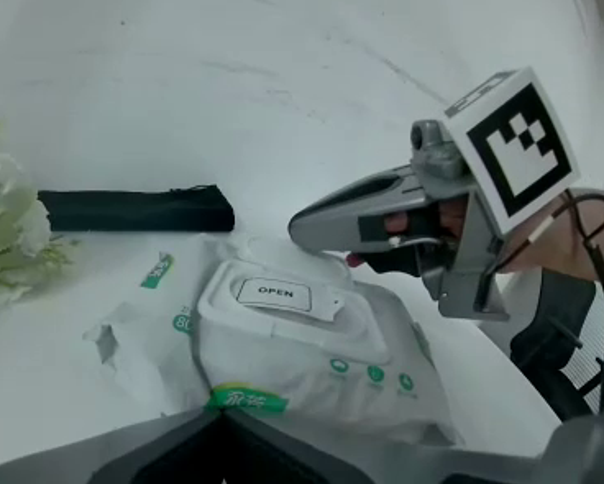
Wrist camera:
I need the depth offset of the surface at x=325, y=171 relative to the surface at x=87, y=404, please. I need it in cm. 39
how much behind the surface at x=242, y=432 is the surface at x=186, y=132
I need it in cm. 25
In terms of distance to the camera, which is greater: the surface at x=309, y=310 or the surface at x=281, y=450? surface at x=309, y=310
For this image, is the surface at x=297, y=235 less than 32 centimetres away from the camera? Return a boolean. true
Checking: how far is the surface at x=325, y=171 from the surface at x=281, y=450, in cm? 45
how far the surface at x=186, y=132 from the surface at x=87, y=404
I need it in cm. 36
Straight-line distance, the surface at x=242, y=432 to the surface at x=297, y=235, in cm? 15
